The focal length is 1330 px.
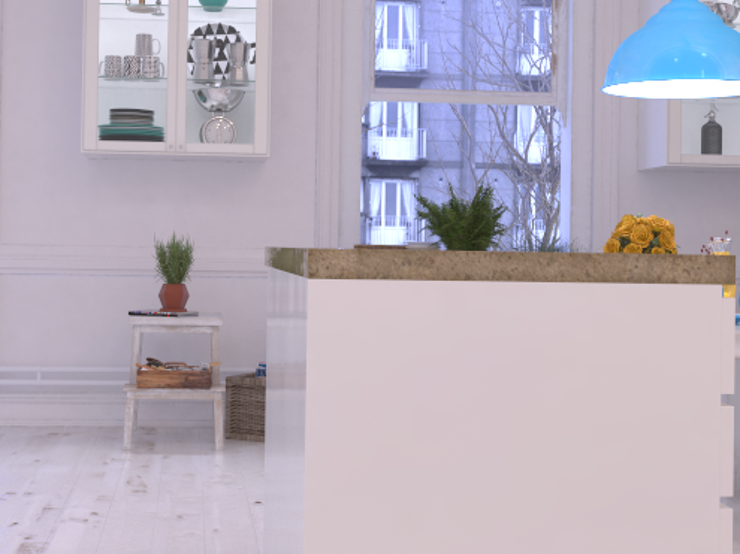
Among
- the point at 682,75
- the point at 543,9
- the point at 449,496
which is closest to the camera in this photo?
the point at 449,496

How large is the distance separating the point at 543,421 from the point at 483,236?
3723mm

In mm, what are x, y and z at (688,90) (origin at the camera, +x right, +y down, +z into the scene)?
(1168, -688, 4902)

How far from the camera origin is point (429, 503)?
6.53ft

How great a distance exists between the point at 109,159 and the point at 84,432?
1.26 metres

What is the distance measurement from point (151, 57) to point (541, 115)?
3534mm

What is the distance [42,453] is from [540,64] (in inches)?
119

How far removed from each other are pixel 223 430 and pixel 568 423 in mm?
4138

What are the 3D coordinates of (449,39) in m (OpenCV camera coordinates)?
(0.39, -1.16, 6.45)

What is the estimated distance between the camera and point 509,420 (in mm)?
2003

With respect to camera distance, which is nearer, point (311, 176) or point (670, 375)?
point (670, 375)

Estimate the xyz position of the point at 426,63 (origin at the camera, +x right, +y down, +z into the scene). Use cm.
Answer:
(28, -104, 644)

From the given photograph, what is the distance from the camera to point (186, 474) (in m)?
4.87

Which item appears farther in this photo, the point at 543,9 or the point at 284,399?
the point at 543,9

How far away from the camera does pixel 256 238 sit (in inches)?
244

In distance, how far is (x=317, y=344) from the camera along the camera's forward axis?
1963 mm

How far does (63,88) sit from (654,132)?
2.75 m

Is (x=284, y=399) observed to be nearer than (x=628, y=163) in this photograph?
Yes

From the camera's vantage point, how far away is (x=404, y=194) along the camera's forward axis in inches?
381

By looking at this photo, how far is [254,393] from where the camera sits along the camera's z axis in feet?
19.4

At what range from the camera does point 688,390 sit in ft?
6.70

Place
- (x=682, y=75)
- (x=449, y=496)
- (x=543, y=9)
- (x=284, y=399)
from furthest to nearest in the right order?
(x=543, y=9) > (x=682, y=75) > (x=284, y=399) > (x=449, y=496)

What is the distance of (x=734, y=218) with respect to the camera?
6.51 m
